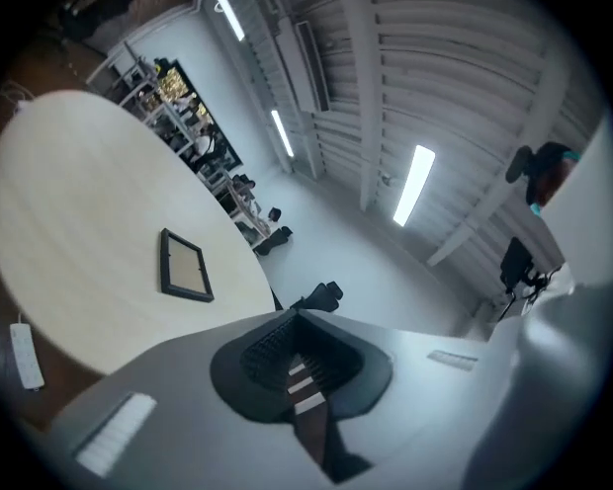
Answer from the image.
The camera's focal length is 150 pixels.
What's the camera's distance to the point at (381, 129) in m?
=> 1.41 metres
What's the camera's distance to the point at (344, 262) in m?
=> 2.39 metres
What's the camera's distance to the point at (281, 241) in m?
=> 2.75 metres
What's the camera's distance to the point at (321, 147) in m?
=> 2.66 metres
